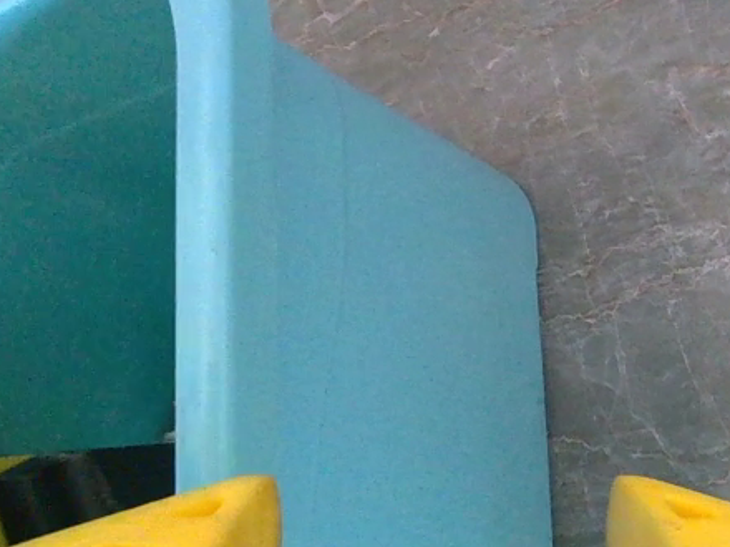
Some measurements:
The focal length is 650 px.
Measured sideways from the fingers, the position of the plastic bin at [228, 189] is 3.8 cm left.
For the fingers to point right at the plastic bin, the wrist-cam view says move up.
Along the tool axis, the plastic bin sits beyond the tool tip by 3.8 cm.
